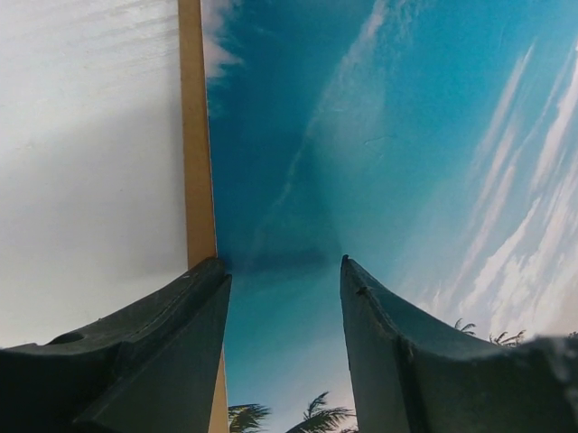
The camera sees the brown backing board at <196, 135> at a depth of 5.1 in.
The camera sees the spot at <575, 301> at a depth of 7.4 in.
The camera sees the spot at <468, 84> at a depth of 5.1 in.
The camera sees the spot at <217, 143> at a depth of 5.2 in.
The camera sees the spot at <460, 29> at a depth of 4.8 in.
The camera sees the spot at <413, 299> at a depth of 6.9 in.
